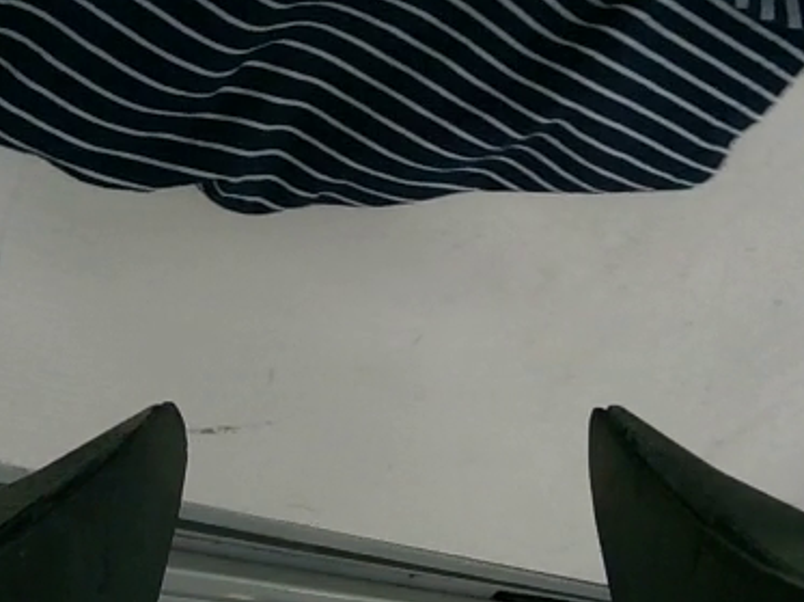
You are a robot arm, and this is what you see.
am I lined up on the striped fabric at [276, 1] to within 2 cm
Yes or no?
no

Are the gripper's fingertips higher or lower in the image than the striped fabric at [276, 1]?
lower

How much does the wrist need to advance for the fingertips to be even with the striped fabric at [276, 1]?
74 mm

